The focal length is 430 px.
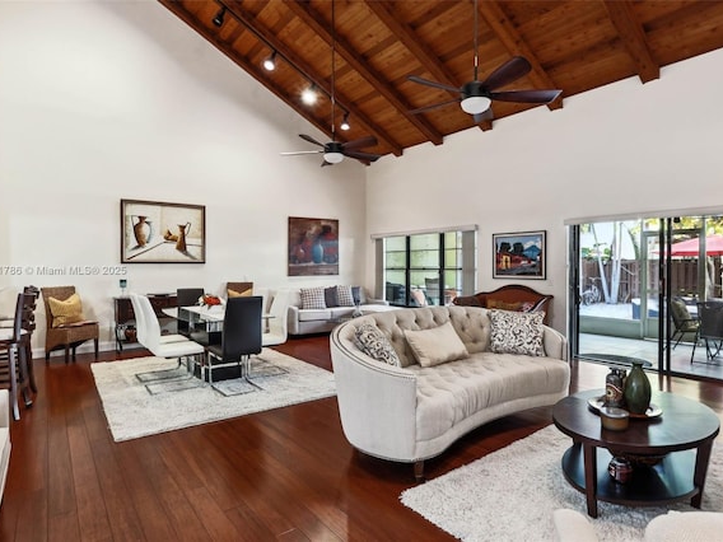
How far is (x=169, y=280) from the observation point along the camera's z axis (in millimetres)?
7416

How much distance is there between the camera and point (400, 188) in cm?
905

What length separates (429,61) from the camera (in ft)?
20.1

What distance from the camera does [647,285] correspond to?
5688 mm

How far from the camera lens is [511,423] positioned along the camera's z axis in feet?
12.0

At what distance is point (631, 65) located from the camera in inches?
207

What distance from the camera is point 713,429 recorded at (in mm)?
2310

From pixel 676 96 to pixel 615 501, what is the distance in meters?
5.03

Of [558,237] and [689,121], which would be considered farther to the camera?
[558,237]

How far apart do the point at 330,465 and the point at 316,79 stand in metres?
6.78

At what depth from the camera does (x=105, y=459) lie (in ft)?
9.99

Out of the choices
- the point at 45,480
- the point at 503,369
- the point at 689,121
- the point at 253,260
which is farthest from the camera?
the point at 253,260

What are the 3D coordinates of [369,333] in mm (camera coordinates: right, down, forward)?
(65, 486, 3281)

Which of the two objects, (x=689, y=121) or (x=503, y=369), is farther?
(x=689, y=121)

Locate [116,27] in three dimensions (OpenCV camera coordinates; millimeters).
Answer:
(-3954, -3936, 6962)

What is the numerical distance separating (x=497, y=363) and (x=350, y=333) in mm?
1351

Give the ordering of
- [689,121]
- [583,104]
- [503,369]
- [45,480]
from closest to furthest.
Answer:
[45,480]
[503,369]
[689,121]
[583,104]

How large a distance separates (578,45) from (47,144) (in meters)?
7.56

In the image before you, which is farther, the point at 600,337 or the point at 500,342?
the point at 600,337

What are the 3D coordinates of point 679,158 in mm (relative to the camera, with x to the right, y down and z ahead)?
(3843, -1362, 5068)

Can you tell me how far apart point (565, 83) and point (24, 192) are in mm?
7900

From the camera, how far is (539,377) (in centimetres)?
360

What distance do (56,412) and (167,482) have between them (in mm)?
2040
